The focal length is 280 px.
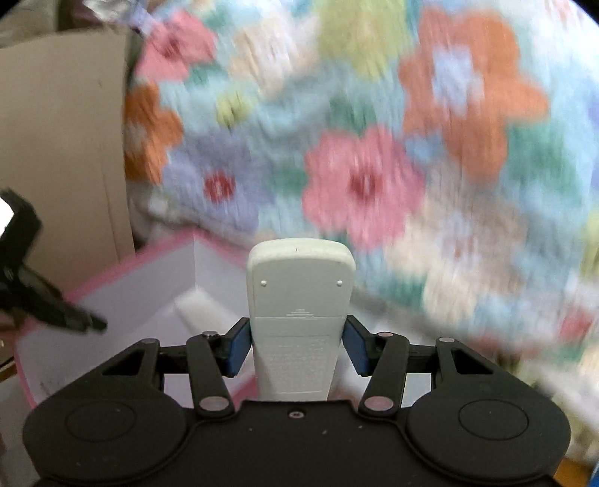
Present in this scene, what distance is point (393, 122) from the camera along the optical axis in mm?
293

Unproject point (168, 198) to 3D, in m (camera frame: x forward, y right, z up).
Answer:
(0.380, -0.193, 0.094)

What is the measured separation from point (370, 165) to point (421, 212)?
0.290 feet

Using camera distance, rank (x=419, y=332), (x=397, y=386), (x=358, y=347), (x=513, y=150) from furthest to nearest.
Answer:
(x=419, y=332) > (x=513, y=150) > (x=358, y=347) > (x=397, y=386)

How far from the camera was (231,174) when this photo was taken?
1.193 feet

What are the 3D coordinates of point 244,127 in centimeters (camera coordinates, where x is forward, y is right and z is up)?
(32.7, -6.7, 17.3)

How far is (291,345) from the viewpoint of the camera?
0.129m

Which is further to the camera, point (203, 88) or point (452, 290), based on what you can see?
point (203, 88)

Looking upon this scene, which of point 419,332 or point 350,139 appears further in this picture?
point 419,332

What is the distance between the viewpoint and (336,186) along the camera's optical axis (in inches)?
13.79

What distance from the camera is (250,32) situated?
28.7 cm

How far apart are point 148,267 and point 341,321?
28.7 centimetres

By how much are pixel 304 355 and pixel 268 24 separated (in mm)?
398

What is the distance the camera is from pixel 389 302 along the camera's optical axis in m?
0.338

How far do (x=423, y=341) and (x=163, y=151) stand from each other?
47.2cm

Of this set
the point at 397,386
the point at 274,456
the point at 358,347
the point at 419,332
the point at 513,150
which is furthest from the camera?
the point at 419,332

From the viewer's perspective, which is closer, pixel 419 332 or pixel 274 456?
pixel 274 456

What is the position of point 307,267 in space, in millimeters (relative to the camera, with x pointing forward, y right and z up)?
(116, 5, -3)

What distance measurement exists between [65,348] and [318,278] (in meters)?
0.322

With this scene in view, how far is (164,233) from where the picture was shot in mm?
440

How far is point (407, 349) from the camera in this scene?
8.4 cm

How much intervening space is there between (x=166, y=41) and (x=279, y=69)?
210 millimetres

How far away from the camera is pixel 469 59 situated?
0.173 metres
